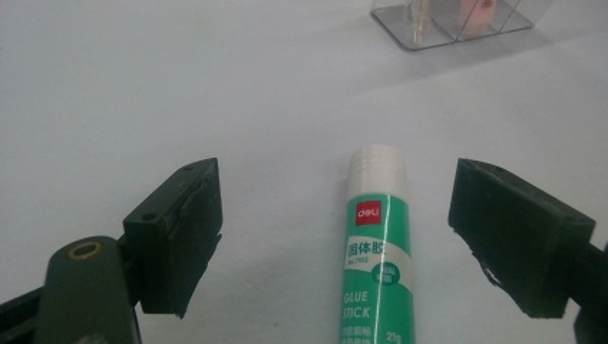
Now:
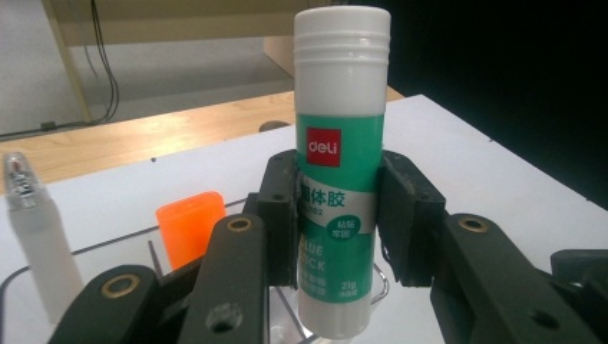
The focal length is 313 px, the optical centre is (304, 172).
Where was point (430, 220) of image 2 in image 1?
on the gripper
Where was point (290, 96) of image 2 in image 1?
out of view
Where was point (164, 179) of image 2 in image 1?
out of view
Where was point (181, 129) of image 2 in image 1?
out of view
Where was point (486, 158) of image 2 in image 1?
out of view
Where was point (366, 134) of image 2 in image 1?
moved
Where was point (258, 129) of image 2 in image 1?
out of view
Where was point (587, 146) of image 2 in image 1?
out of view
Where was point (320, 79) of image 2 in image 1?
moved
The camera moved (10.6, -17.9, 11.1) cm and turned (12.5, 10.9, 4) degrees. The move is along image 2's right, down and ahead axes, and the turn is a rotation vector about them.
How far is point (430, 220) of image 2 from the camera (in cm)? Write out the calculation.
In image 1: it moves with the camera, so can't triangulate
Estimated depth: about 6.5 cm
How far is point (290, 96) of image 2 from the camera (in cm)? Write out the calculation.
In image 1: out of view, so can't triangulate
Estimated depth: about 46.8 cm
